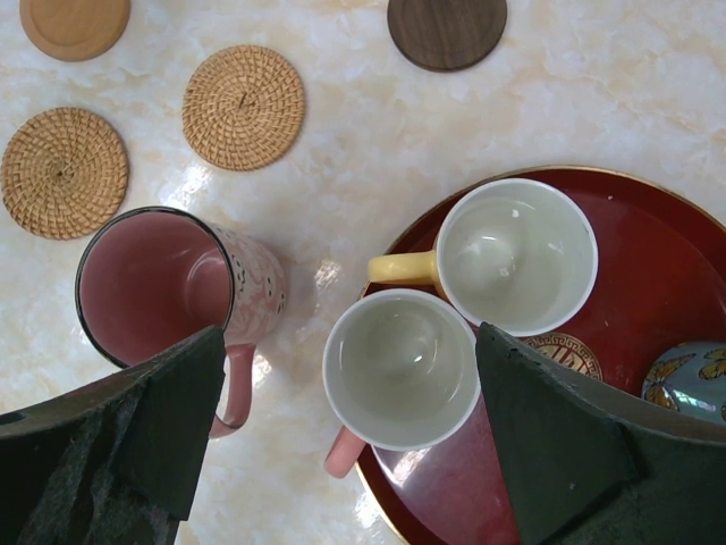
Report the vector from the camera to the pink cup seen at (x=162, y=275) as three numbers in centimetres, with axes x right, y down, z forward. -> (-13.6, -0.1, 30.0)
